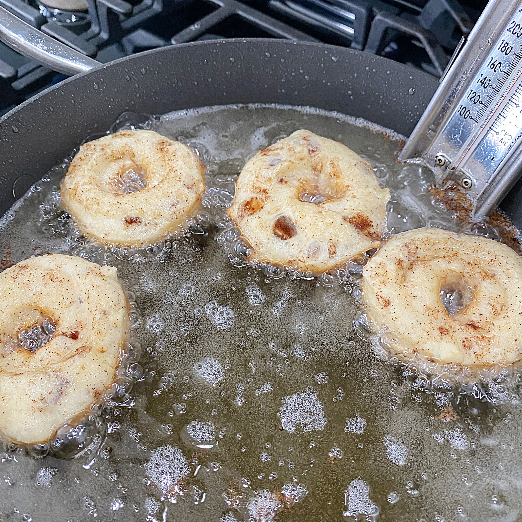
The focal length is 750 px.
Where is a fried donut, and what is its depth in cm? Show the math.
Location: (309, 203)
Edges: (234, 197), (386, 210)
Apparent size = sqrt((386 - 234)^2 + (210 - 197)^2) = 153 px
Real size: about 8.0 cm
Depth = focal length * real size / apparent size = 750 * 8.0 / 153 = 39.2 cm
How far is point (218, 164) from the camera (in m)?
0.436
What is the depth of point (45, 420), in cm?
33.4
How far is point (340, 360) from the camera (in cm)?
37.2
